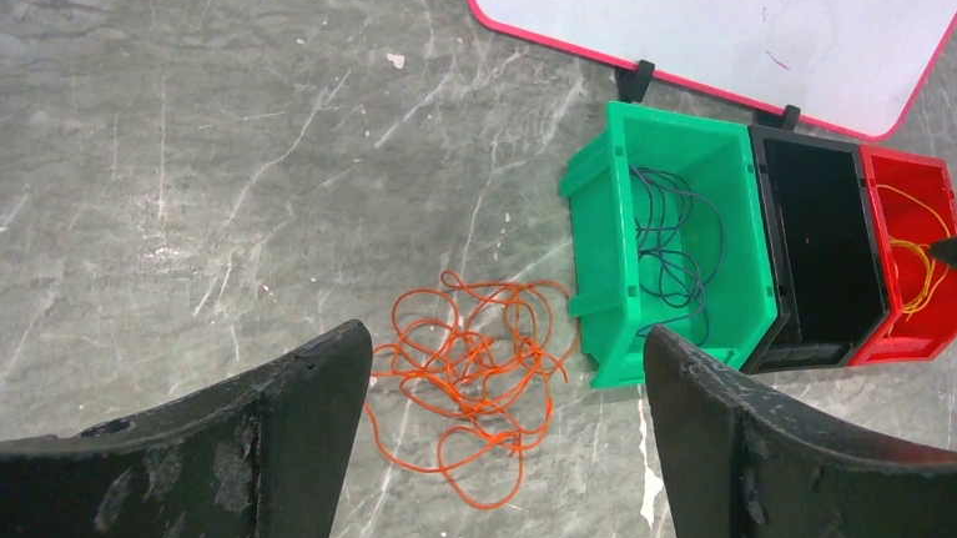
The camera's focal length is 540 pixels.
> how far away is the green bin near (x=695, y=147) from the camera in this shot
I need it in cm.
39.7
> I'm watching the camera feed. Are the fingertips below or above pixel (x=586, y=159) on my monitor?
below
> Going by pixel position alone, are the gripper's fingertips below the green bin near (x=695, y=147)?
yes
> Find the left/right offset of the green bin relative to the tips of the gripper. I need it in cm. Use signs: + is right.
12.8
